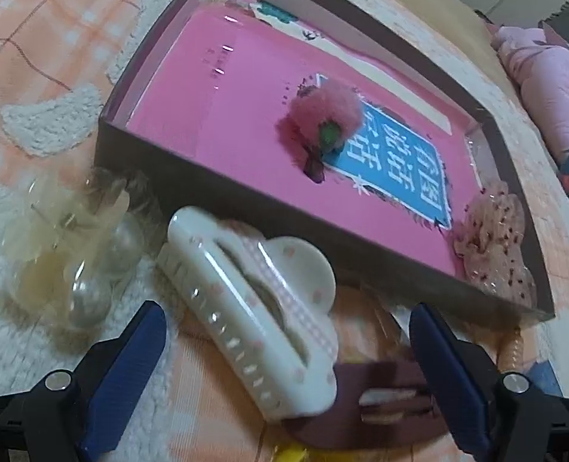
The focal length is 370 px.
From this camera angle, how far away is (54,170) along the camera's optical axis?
0.388 ft

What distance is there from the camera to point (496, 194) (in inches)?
9.21

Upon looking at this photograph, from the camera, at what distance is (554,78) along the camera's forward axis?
70.1 centimetres

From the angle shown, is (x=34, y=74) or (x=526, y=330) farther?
(x=526, y=330)

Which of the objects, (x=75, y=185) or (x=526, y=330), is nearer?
(x=75, y=185)

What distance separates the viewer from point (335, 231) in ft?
0.424

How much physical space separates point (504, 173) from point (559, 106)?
25.77 inches

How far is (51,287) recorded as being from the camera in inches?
3.31

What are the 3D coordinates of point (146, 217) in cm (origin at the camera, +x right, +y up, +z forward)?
(-4.8, 0.5, 12.2)

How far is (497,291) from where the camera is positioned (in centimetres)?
19.9

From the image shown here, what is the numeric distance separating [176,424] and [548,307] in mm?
263

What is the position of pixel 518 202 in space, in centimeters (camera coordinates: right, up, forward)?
(19.2, 2.2, 25.9)

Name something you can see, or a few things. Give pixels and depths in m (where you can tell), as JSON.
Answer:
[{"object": "maroon clip", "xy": [381, 407], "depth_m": 0.118}, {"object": "box", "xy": [225, 204], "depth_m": 0.121}, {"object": "pink fluffy hair tie", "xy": [321, 120]}]

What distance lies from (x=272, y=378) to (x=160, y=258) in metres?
0.053

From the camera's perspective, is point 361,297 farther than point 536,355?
No

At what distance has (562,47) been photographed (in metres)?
0.730

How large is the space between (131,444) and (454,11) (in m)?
1.330

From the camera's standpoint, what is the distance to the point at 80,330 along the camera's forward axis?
92 mm
